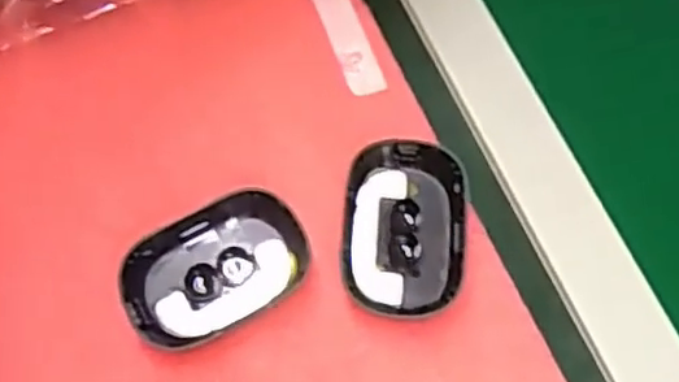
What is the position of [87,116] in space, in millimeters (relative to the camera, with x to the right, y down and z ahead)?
(-138, -41, 452)

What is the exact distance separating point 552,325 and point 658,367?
0.052 meters

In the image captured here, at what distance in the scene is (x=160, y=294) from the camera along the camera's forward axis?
0.396 m

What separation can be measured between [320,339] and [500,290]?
90mm

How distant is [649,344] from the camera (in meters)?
0.402

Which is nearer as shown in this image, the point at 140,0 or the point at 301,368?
the point at 301,368

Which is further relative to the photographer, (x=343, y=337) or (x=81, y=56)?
(x=81, y=56)

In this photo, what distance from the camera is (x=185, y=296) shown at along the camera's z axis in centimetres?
39.7

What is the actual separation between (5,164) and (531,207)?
0.278 metres

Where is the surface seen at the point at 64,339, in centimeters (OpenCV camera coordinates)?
(-13.0, 7.0, 39.2)

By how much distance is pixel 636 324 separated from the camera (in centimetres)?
40.6

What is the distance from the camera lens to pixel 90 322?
0.397 metres

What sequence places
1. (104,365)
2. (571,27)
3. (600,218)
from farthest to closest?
(571,27) → (600,218) → (104,365)

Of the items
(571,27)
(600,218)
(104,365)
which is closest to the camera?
(104,365)

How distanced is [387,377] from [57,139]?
217 mm

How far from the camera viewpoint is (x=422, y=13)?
473 mm

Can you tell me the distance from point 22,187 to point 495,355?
25.3 centimetres

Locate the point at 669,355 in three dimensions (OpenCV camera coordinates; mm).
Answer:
(157, 78, 401)

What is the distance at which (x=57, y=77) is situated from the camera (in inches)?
18.14

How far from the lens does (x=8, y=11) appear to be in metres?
0.437

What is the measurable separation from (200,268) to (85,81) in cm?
13.9

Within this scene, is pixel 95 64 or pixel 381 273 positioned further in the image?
pixel 95 64

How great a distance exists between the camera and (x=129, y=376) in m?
0.386
